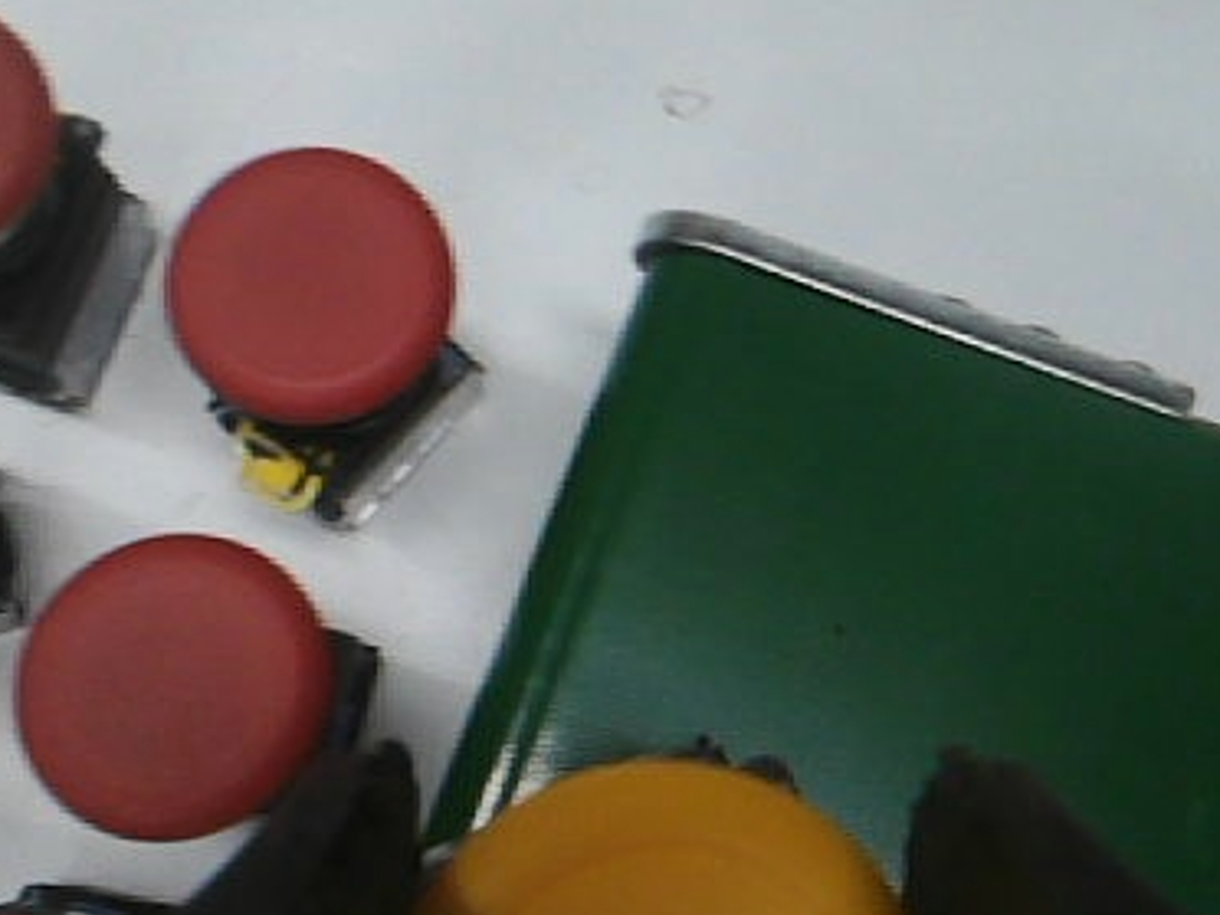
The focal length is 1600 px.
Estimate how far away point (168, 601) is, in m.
0.204
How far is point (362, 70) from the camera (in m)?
0.300
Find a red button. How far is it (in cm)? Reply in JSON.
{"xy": [309, 273], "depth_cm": 21.5}
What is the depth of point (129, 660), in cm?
20.2
